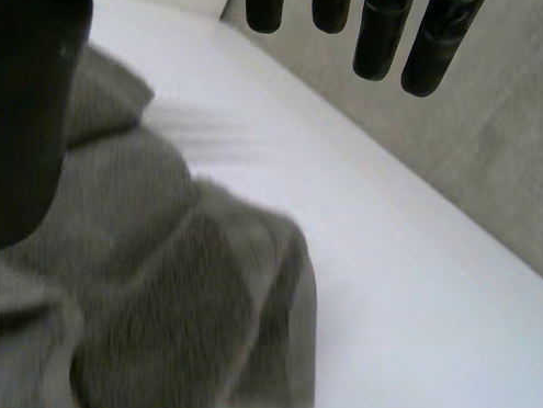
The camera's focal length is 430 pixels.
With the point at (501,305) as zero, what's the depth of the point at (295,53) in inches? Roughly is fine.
The point at (295,53) is 14 in farther back.

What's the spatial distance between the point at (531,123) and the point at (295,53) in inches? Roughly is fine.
Approximately 17 in.

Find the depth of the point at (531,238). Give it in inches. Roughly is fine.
Roughly 24 in from the viewpoint.

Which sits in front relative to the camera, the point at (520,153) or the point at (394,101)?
The point at (520,153) is closest.

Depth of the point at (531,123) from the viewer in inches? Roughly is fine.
The depth is 24 in.

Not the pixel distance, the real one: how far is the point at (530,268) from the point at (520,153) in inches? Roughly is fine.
It comes to 6 in.

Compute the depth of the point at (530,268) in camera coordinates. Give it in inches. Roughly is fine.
Close to 24 in.

